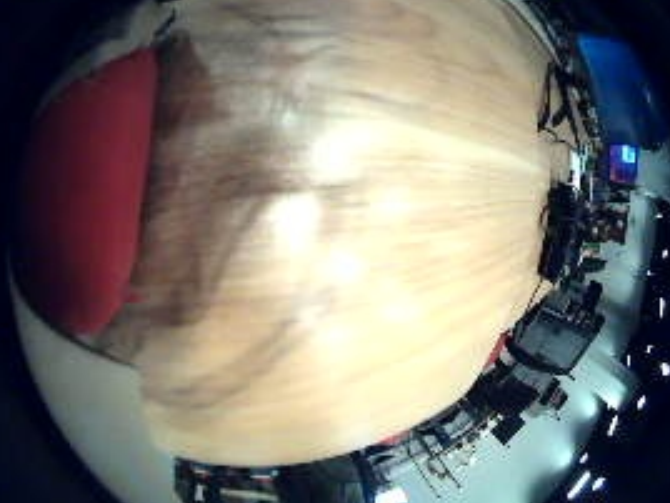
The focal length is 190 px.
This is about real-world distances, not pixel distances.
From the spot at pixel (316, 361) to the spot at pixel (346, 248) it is 6cm.
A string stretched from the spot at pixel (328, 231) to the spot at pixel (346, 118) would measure 4cm.
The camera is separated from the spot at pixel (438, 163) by 7cm.
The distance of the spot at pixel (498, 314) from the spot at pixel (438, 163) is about 17cm.
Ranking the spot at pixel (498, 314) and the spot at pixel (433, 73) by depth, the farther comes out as the spot at pixel (498, 314).
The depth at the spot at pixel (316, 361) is 9cm.
